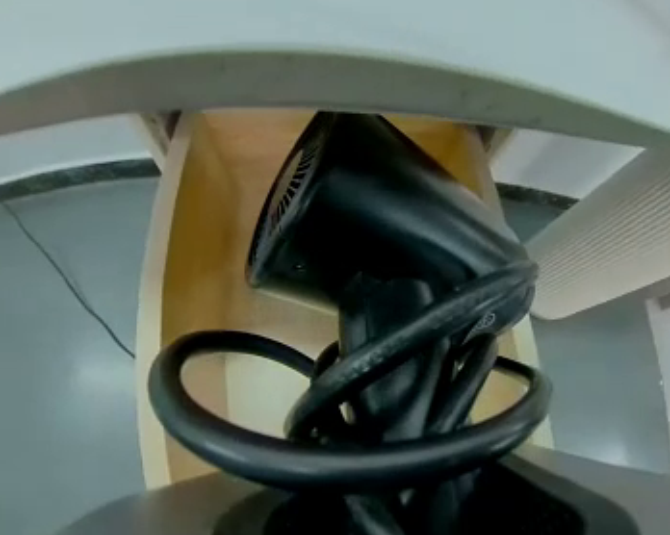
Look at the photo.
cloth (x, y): Not in the image.
pixel of the hair dryer: (386, 239)
nearer of point (518, 432) and point (649, 460): Point (518, 432).
